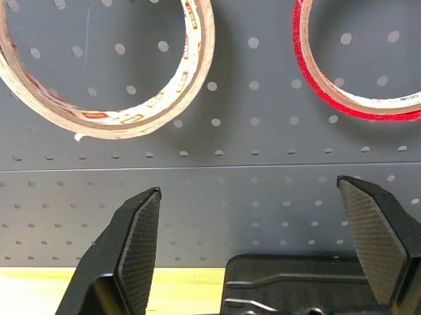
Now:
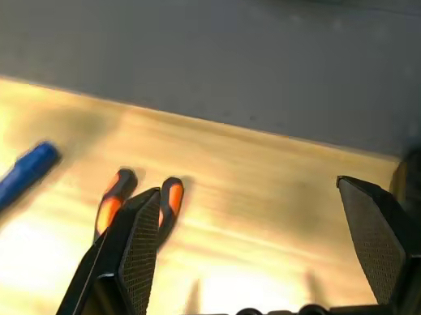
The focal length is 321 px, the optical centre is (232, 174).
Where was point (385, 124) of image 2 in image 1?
[218, 228]
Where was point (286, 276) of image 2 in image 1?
out of view
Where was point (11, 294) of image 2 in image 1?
out of view
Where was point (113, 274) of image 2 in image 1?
on the gripper
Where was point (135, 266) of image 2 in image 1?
on the gripper
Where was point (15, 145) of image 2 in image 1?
out of view
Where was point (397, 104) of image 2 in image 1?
[217, 211]
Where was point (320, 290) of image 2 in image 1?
out of view
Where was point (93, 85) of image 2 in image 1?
out of view
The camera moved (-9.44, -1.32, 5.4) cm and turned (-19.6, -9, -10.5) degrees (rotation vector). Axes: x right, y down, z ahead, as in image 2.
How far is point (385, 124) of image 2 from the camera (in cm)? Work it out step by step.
Match in image 1: (218, 228)
Lens distortion: small
With the camera's turn undone = (218, 228) rotated by (19.6, 9, 10.5) degrees = (269, 119)
Parallax in x = 269 - 385 = -116 px
Pixels from centre = 269 - 232 = 37 px
Depth = (focal length × move right - pixels from centre × move ahead) / parallax = (321 × (-9.44) - 37 × 5.4) / (-116) = (-3030.24 - 199.8) / (-116) = -3230.04 / (-116) = 27.8 cm
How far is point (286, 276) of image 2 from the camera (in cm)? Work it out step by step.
Match in image 1: out of view, so can't triangulate
Depth by eye ≈ 24.2 cm
